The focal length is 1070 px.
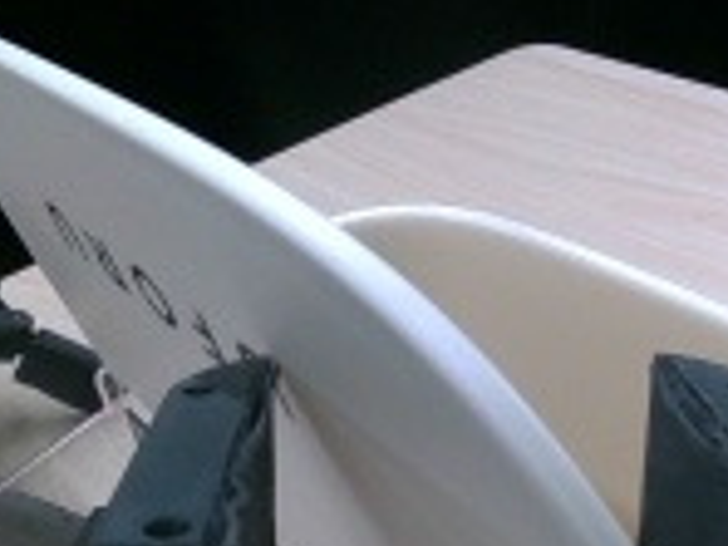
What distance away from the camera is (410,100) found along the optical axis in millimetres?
669

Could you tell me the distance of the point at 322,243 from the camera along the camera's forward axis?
89 millimetres

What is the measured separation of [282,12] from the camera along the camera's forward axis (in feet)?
3.564

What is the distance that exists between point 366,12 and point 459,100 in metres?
0.513

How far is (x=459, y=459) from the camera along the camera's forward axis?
87 mm

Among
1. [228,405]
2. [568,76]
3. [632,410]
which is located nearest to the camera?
[228,405]

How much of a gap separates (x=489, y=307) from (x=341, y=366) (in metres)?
0.140

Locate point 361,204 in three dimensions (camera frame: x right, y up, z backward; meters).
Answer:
(-0.001, 0.035, -0.563)

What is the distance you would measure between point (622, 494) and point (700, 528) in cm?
13.8

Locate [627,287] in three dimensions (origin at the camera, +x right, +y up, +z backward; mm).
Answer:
(50, -3, -203)

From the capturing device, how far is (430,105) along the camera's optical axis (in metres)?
0.659

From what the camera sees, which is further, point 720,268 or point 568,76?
point 568,76

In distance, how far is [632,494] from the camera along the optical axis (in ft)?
0.713

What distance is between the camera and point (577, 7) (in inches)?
51.09

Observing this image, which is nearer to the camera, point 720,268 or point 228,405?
point 228,405

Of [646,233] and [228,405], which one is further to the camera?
[646,233]

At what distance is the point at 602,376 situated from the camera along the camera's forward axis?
214 millimetres

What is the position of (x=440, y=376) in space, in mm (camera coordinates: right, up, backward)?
(6, -8, -82)

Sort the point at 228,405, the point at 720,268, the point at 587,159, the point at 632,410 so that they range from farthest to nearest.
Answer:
1. the point at 587,159
2. the point at 720,268
3. the point at 632,410
4. the point at 228,405

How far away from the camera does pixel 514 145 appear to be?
59.5cm

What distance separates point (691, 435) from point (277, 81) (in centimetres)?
104.7

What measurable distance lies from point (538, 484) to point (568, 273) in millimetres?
139
